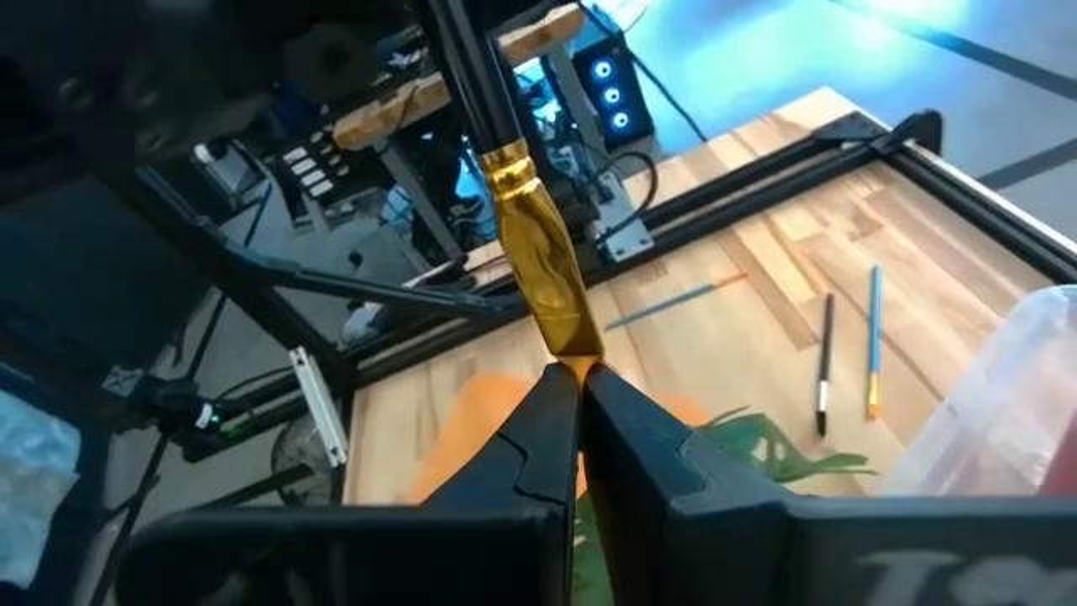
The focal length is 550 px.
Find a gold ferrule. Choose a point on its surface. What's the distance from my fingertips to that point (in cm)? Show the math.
Where the fingertips would meet: pixel (589, 393), depth ~ 10.9 cm
Gold ferrule: pixel (532, 234), depth ~ 10.3 cm
Ahead = object depth - fingertip depth = 10.3 - 10.9 = -0.6 cm
Right of the fingertips ~ -1.1 cm
Down from the fingertips ~ -3.1 cm
Total distance = sqrt(ahead**2 + right**2 + down**2) = sqrt((-0.6)**2 + (-1.1)**2 + (-3.1)**2) = 3.3 cm
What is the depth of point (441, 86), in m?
1.540
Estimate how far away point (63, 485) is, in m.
2.118
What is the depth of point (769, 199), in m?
0.659
